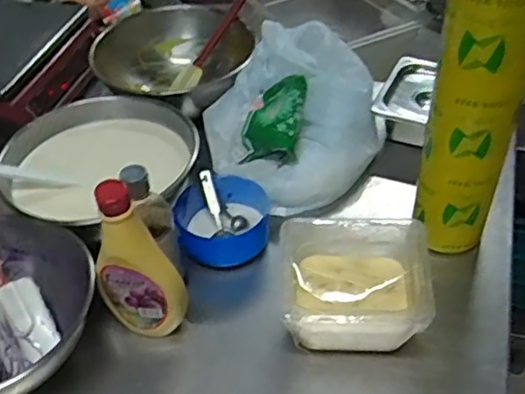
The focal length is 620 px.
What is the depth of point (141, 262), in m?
0.691
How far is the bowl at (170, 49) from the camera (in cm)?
109.5
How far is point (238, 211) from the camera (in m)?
0.833
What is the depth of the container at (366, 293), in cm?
76.0
